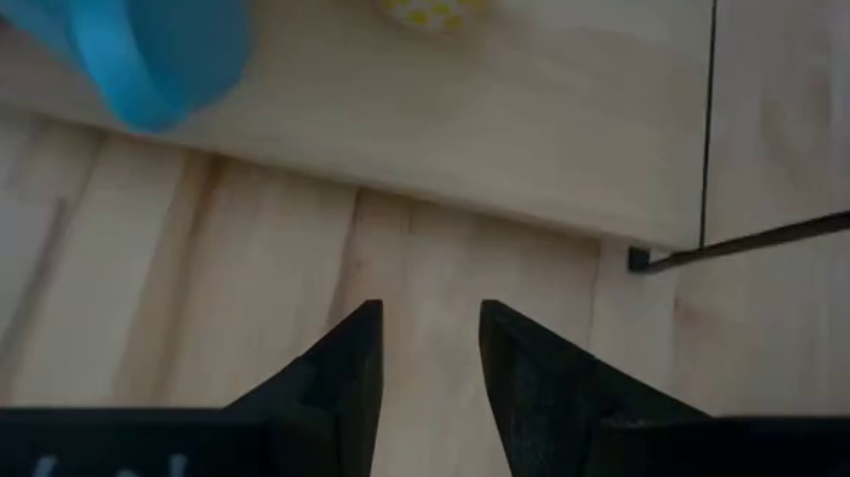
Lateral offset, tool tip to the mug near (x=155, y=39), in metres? 0.082 metres to the left.
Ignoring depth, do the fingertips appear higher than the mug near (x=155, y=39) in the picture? No.
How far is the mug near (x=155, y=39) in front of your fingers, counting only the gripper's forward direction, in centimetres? 5.1 centimetres.
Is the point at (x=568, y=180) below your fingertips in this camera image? No.
